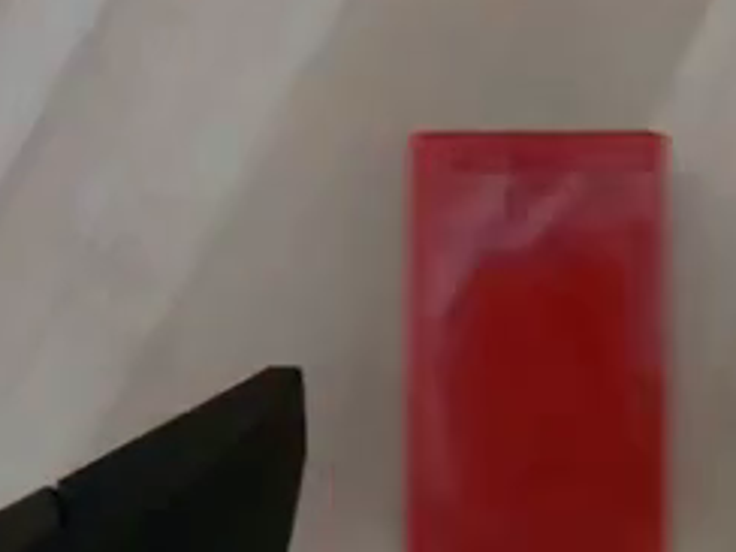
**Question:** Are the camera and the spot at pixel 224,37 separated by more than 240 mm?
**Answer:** no

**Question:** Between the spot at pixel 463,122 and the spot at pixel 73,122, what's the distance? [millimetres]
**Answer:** 58

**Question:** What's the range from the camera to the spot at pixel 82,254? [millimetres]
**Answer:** 150

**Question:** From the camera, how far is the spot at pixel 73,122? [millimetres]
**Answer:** 151

